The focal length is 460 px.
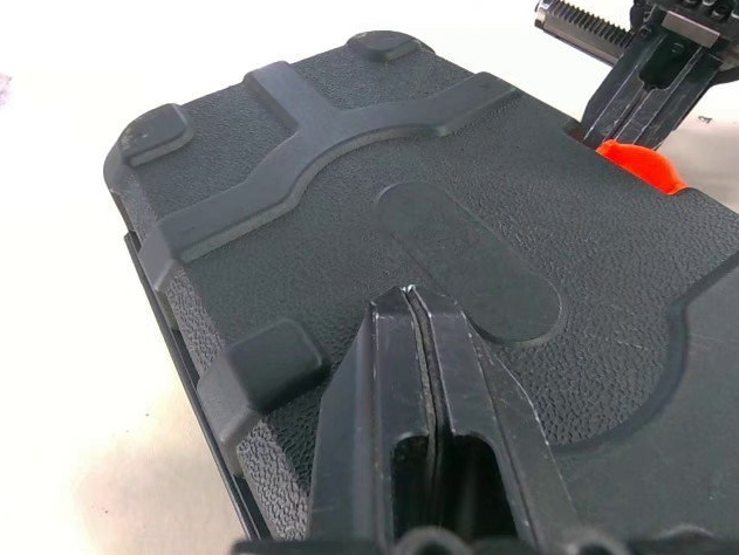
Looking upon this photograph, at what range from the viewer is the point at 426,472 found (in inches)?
2.38

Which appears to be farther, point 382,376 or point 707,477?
point 707,477

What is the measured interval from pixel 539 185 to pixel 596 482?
0.272 feet

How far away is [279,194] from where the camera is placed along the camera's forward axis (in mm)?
139

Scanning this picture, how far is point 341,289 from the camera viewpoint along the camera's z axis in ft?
0.383

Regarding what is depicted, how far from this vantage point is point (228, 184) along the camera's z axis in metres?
0.148

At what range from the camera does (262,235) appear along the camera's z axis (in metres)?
0.133

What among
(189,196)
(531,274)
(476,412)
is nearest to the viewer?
(476,412)

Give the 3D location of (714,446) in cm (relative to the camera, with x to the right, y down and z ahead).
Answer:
(7.0, 3.5, 9.3)

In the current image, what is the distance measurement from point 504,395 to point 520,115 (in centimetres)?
12.1

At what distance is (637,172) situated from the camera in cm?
13.8

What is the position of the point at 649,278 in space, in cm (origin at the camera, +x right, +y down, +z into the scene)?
(7.1, 0.0, 11.6)

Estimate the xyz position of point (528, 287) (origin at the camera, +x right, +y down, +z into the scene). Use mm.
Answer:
(39, 2, 113)

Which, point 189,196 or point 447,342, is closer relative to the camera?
point 447,342

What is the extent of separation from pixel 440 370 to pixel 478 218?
2.83 inches

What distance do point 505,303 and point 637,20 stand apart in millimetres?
145

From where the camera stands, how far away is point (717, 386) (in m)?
0.100

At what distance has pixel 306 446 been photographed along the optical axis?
98 mm

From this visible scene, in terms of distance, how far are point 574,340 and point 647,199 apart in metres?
0.056

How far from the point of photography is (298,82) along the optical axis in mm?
180

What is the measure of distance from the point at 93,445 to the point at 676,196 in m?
0.201

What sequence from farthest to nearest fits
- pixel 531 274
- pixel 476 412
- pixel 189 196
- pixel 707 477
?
pixel 189 196 → pixel 531 274 → pixel 707 477 → pixel 476 412

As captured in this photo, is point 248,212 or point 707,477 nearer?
point 707,477
